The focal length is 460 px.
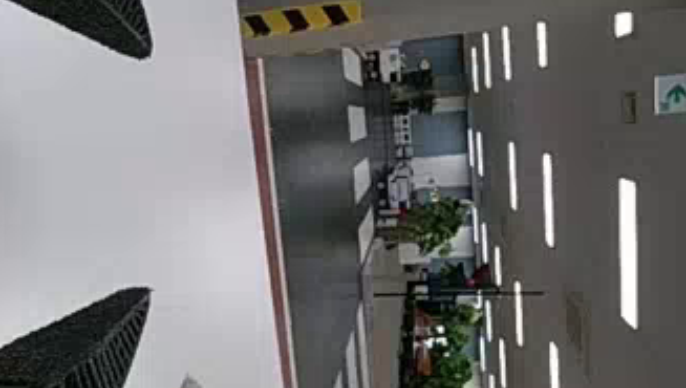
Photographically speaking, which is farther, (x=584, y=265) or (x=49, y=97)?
(x=584, y=265)

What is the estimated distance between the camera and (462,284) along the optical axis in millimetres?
7183

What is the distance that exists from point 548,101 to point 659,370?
3.569 metres

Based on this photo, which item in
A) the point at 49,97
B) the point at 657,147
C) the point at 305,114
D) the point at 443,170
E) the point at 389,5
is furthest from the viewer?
the point at 443,170

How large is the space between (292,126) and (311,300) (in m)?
1.574

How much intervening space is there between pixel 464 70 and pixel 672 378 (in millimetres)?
7552

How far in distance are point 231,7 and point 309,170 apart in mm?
3822

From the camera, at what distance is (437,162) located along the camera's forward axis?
10099mm

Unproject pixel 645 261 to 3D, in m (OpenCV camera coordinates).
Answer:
(2.400, 0.531, 3.673)

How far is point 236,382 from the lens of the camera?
0.534 meters

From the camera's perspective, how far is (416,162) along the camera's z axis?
1018.1 centimetres

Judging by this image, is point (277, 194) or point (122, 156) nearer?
point (122, 156)

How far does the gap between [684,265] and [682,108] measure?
1.106 m

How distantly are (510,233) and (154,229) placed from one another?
905.8cm

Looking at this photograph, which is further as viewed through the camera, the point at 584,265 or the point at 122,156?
the point at 584,265

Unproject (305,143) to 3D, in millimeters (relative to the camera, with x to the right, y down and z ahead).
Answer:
(-358, -479, 4270)

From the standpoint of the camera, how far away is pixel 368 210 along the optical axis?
7.979 metres

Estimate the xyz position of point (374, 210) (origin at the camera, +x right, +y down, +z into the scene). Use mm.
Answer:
(609, 318, 8951)

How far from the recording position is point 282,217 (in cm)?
352.1

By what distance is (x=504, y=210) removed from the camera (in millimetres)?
8799

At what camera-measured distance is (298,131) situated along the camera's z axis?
13.383ft

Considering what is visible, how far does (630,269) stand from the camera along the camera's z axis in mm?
3865

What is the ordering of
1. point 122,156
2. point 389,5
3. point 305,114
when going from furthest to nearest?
1. point 305,114
2. point 389,5
3. point 122,156
